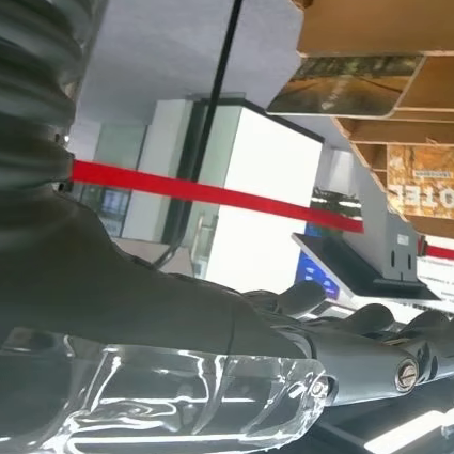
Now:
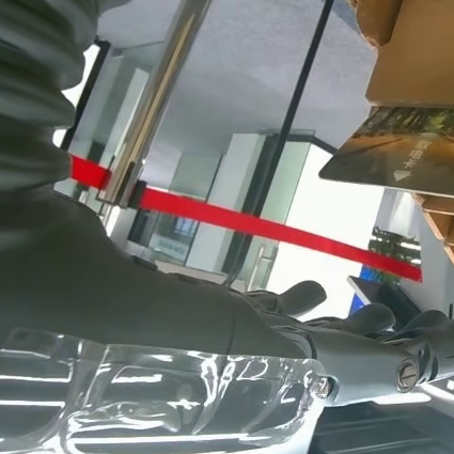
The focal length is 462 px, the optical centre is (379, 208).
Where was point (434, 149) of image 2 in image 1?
[350, 86]
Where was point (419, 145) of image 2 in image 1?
[339, 84]
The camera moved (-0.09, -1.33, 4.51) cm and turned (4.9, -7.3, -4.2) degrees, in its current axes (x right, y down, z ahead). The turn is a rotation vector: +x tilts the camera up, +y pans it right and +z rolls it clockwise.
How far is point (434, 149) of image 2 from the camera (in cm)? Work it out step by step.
Same point in image 1: (350, 86)
Lens distortion: small
With the camera's turn undone = (350, 86) rotated by (-4.9, 7.3, 4.2) degrees = (416, 128)
Parallax in y = 128 - 149 = -21 px
Pixels from centre = 128 - 208 = -80 px
Depth = (focal length * move down - pixels from centre * move ahead) / parallax = (462 * (-1.33) - (-80) * 4.51) / (-21) = (-614.46 - (-360.8)) / (-21) = -253.66 / (-21) = 12.1 cm
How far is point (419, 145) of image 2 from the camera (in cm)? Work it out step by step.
Same point in image 1: (339, 84)
Lens distortion: small
With the camera's turn undone = (339, 84) rotated by (-4.9, 7.3, 4.2) degrees = (406, 125)
Parallax in y = 125 - 145 = -20 px
Pixels from centre = 125 - 208 = -83 px
Depth = (focal length * move down - pixels from centre * move ahead) / parallax = (462 * (-1.33) - (-83) * 4.51) / (-20) = (-614.46 - (-374.33)) / (-20) = -240.13 / (-20) = 12.0 cm
